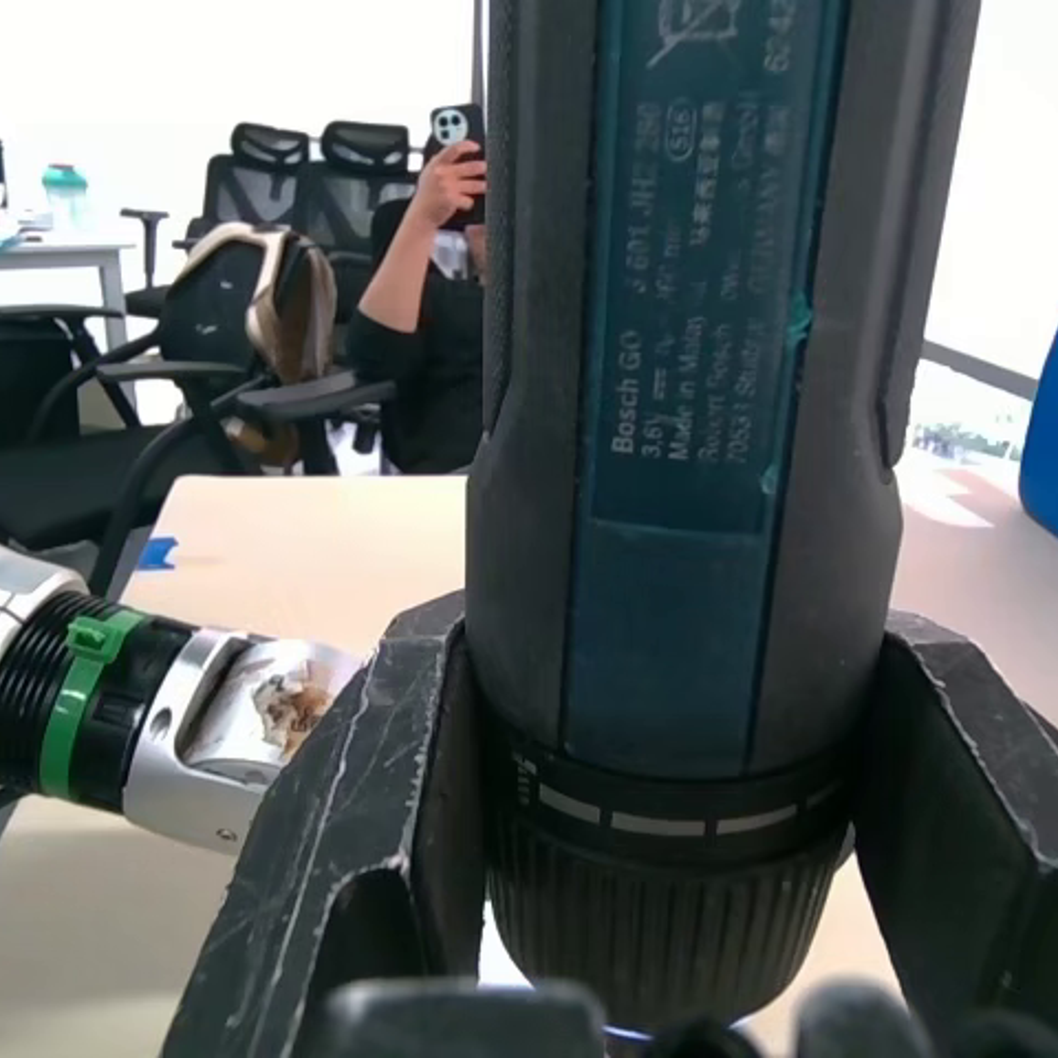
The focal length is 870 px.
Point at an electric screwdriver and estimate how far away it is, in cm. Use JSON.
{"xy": [713, 247], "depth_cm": 5.8}
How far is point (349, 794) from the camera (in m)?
0.060
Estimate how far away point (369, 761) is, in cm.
6.2
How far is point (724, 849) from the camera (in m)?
0.072
